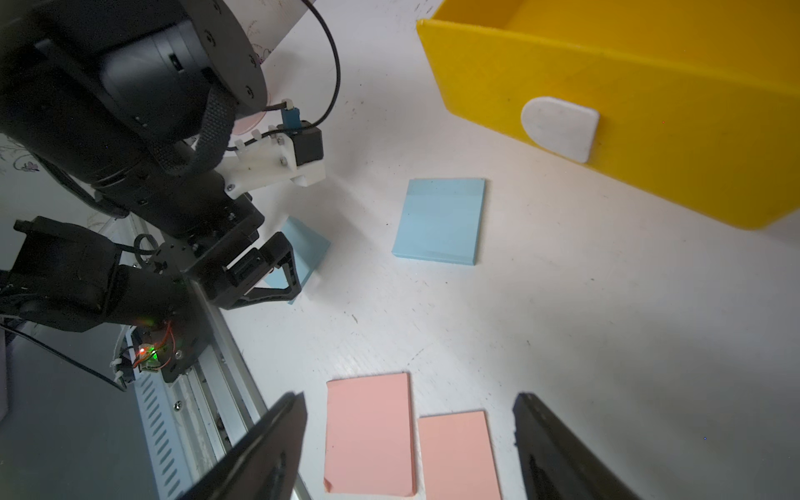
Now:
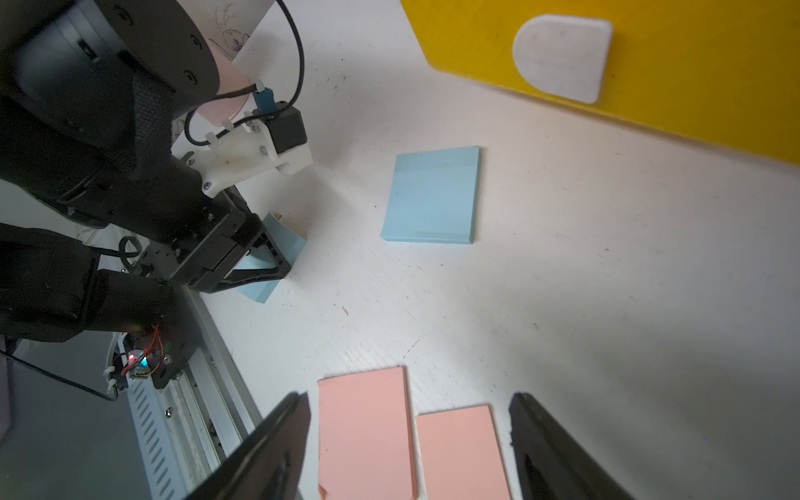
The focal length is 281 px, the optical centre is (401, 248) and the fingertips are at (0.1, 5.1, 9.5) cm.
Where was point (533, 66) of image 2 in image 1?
[537, 129]
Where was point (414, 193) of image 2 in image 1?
[424, 216]
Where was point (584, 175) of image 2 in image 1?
[575, 212]
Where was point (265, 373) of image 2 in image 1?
[275, 373]
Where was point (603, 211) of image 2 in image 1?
[590, 246]
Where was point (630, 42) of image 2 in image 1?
[613, 123]
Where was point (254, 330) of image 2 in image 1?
[266, 332]
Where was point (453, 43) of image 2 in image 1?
[468, 94]
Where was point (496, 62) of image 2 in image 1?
[506, 119]
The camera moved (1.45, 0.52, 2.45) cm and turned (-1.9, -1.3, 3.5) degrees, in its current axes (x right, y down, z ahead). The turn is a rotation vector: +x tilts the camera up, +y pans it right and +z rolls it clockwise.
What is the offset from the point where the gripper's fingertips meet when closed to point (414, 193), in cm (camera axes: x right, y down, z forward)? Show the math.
Same point in image 1: (424, 216)
Lens distortion: small
With the camera's turn undone = (424, 216) rotated by (1.9, 1.3, -3.5) degrees = (428, 205)
Parallax in x = 428 - 414 = 14 px
Pixels from centre = 428 - 401 = 27 px
Depth = (focal length * move right - pixels from centre * move ahead) / parallax = (281 * 1.45 - 27 * 2.45) / 14 = (407.45 - 66.15) / 14 = 341.3 / 14 = 24.4 cm
Right of the camera ≈ 1.1 cm
Down from the camera ≈ -4.4 cm
From the fingertips = (right, down, depth) - fingertips = (1.1, -4.4, 24.4) - (0.1, 5.1, 9.5) = (1.0, -9.5, 14.9) cm
Would the fingertips close on that exact spot? no
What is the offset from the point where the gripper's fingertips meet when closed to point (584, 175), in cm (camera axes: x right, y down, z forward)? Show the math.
Same point in image 1: (575, 212)
Lens distortion: small, but non-square pixels can throw off triangulation
Estimated depth ≈ 19.8 cm
Right of the camera ≈ 12.9 cm
Down from the camera ≈ -4.8 cm
From the fingertips = (right, down, depth) - fingertips = (12.9, -4.8, 19.8) - (0.1, 5.1, 9.5) = (12.8, -9.9, 10.3) cm
Would the fingertips close on that exact spot? no
